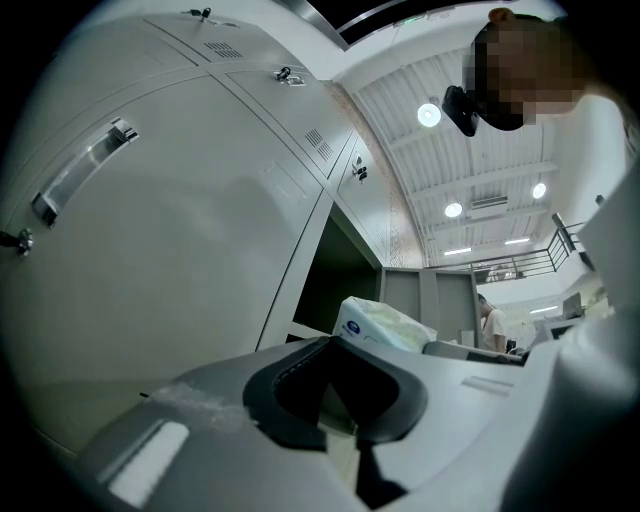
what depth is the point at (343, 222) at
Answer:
0.30 m.
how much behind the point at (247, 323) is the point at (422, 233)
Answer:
4.54 m.
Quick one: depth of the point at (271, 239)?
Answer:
0.16 m.
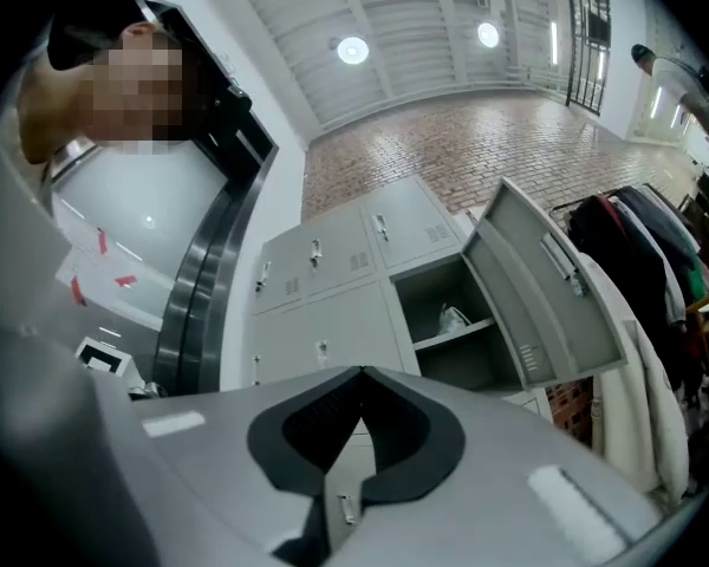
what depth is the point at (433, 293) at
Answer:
0.68 m.
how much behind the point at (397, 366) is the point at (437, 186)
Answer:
0.77 m.
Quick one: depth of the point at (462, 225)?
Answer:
0.96 m.
